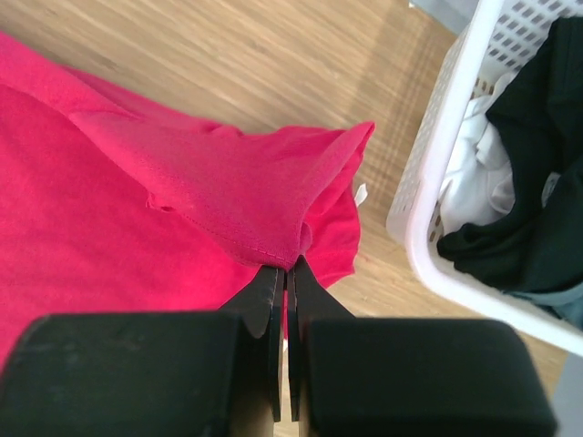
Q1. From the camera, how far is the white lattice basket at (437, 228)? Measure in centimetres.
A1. Close to 32.6 cm.

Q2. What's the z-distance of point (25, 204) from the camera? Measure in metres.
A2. I'd say 0.245 m.

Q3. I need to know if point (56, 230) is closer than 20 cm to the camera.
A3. No.

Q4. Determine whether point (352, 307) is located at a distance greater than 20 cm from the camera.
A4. Yes.

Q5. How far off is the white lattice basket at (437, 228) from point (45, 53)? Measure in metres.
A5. Somewhere around 0.342 m.

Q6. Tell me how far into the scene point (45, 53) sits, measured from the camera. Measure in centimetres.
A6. About 25.0 cm.

